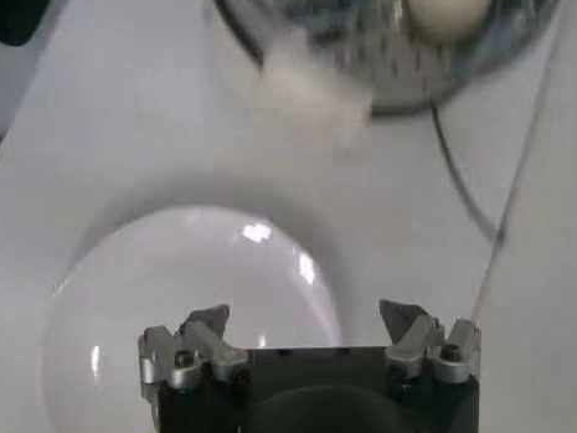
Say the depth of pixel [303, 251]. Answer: That's 46.1 centimetres.
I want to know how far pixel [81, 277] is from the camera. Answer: 41.2 centimetres from the camera.
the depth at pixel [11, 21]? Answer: Approximately 87.5 centimetres.
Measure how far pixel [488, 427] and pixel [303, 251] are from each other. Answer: Close to 34.9 centimetres.
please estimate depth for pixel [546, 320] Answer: Around 55.4 centimetres.
